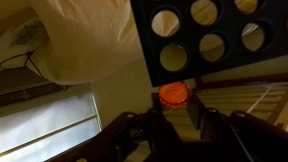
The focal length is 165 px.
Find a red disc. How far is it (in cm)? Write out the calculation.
Location: (174, 94)
Edges: (172, 82), (178, 107)
Size in the image = √((178 − 172)² + (107 − 82)²) = 26 px
Actual size ≈ 2.3 cm
Distance = focal length × actual size ÷ size in the image = 165 × 2.3 ÷ 26 = 14.6 cm
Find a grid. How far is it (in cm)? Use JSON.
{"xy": [191, 68], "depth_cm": 15.5}
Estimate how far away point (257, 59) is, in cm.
14.7
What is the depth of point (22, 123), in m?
1.017
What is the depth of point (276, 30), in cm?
14.2
